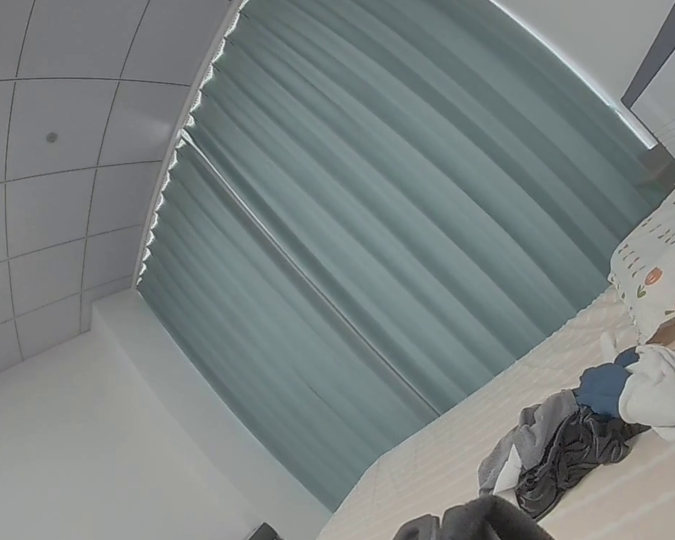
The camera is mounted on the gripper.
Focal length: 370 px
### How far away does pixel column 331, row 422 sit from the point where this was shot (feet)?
8.3

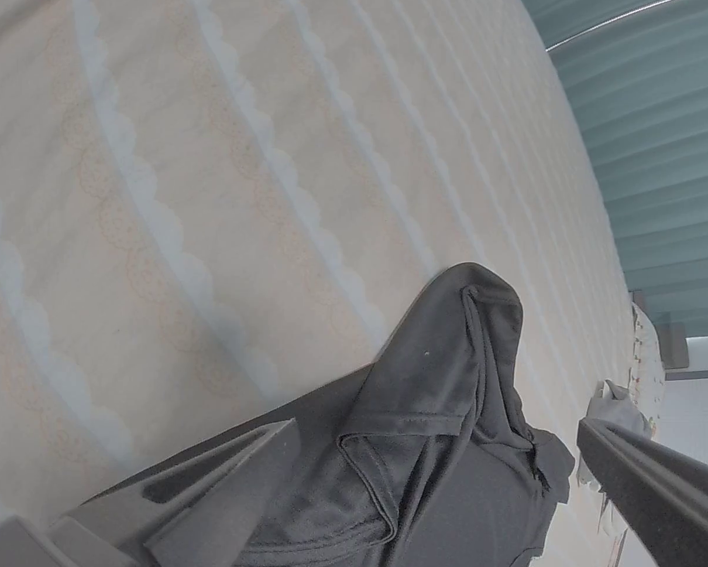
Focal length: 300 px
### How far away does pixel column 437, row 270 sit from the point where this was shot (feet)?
0.8

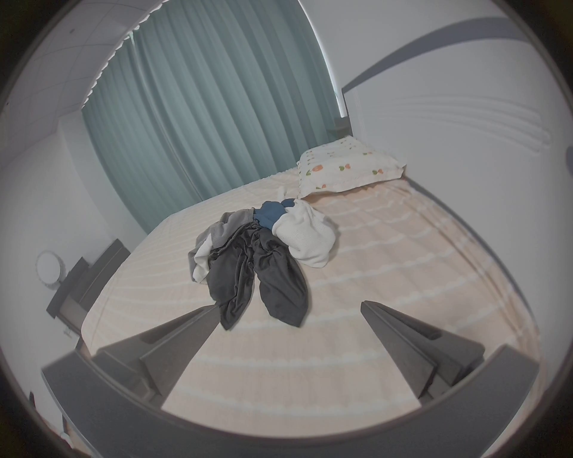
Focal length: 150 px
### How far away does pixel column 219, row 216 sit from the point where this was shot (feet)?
2.9

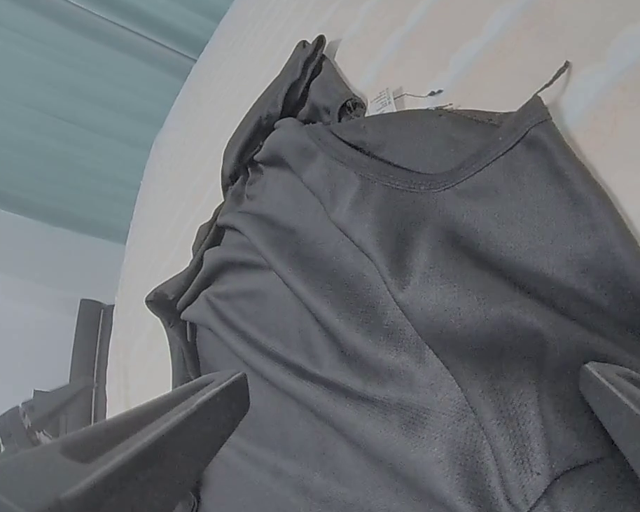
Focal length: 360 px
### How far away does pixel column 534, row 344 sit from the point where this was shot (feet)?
0.4

